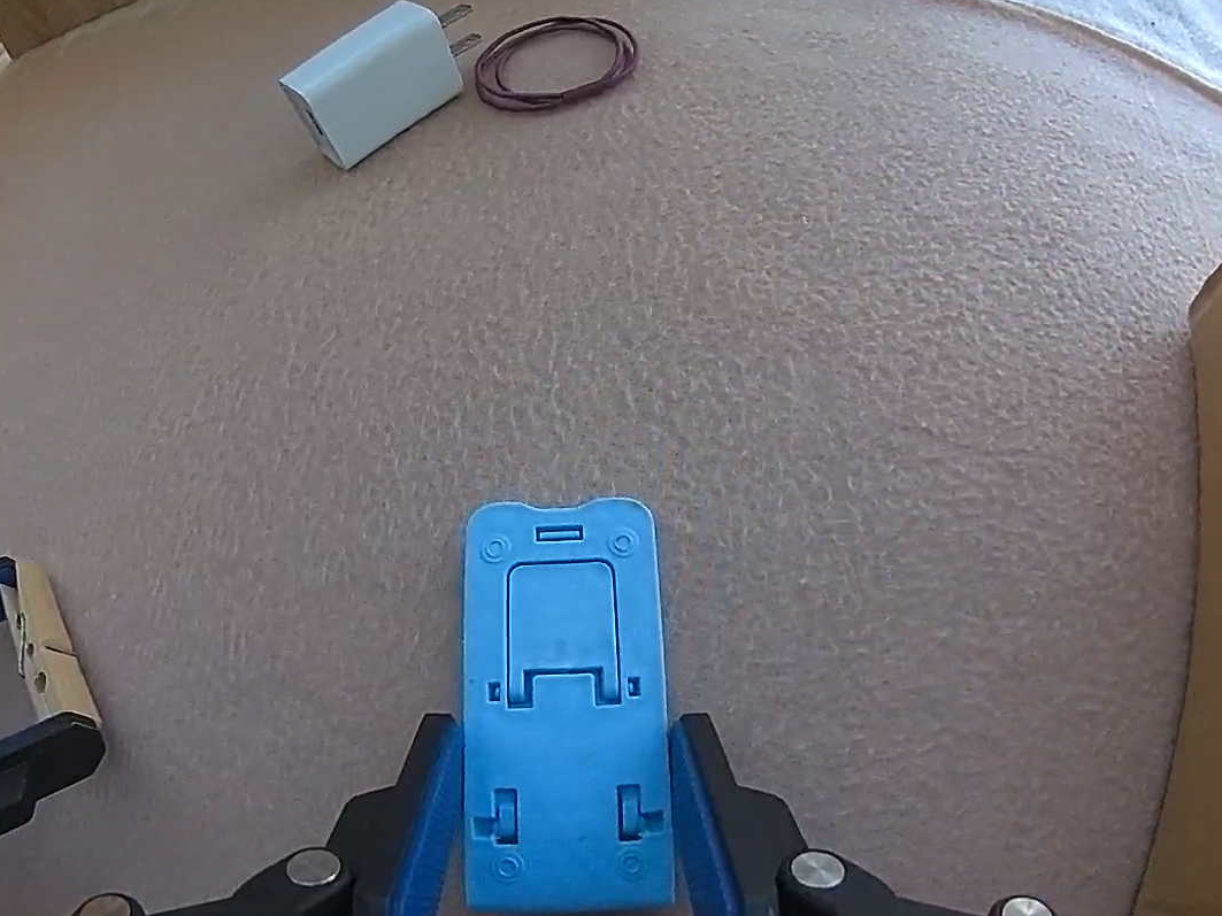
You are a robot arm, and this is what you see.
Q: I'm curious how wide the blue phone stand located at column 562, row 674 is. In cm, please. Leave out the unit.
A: 3.7
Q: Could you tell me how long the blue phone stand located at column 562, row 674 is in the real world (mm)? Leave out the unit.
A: 76
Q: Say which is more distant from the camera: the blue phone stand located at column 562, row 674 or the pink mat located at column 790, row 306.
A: pink mat
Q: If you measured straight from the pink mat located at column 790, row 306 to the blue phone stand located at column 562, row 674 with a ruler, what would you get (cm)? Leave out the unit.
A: 9.7
